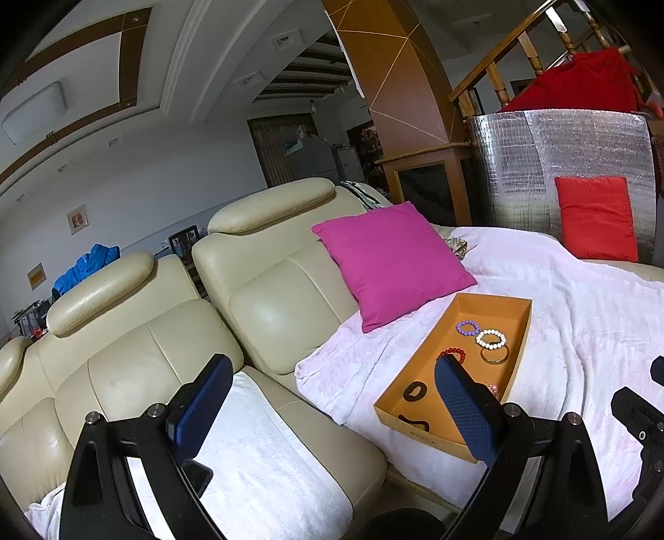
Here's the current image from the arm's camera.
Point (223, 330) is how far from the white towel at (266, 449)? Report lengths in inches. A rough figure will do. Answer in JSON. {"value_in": 18}
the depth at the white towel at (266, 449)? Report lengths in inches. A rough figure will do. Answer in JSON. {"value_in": 16}
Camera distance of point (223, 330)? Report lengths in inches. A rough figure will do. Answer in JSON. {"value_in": 30}
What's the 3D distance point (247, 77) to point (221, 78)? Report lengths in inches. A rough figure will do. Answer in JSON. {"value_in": 18}
